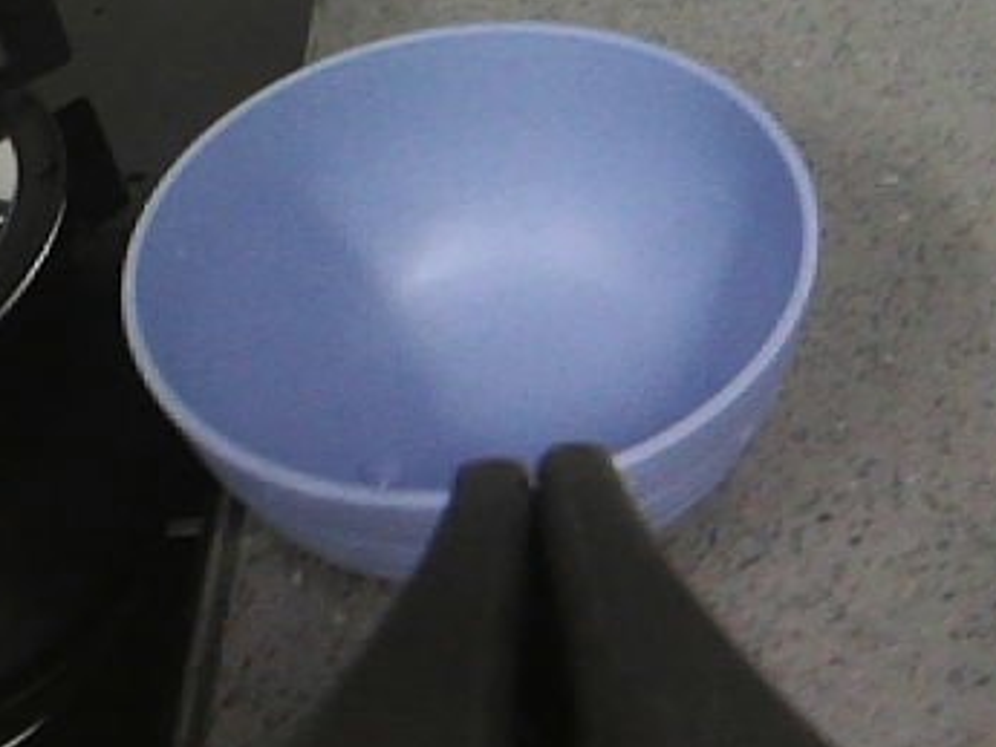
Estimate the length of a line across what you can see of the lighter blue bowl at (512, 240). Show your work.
True size ≈ 14.2 cm
Edges: (138, 357), (814, 224)
Size in the image = √((814 − 138)² + (357 − 224)²) = 689 px
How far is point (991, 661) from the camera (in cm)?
29.8
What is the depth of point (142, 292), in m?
0.305
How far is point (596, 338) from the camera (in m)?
0.365
